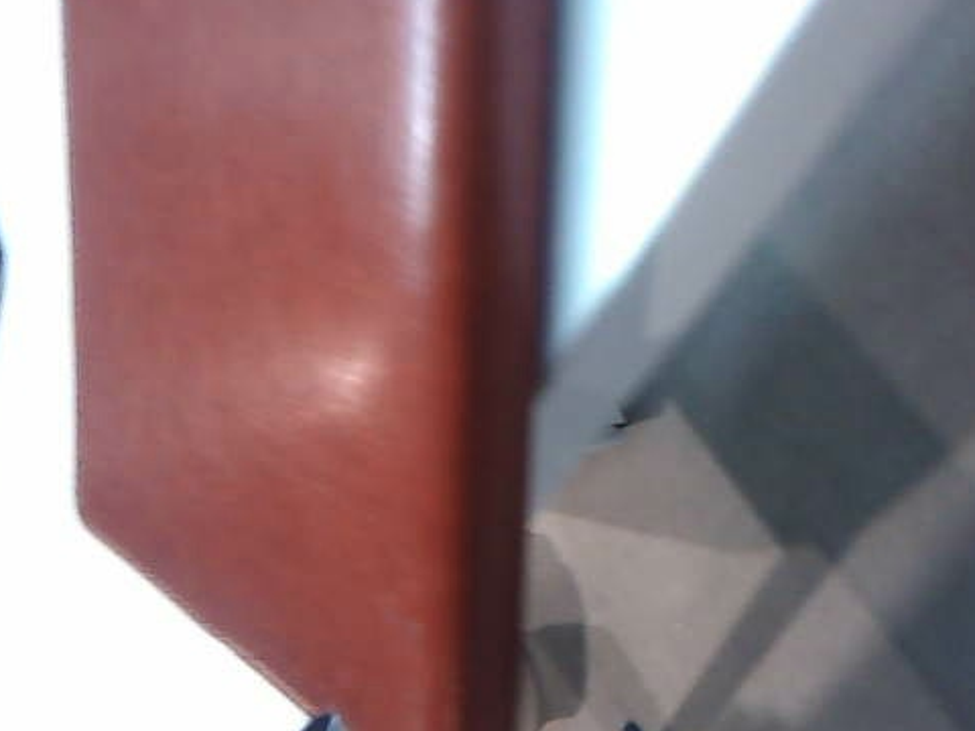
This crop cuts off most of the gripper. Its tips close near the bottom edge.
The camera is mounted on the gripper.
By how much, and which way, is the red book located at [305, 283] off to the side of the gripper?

left: 3 cm

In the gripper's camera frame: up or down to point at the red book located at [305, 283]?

up

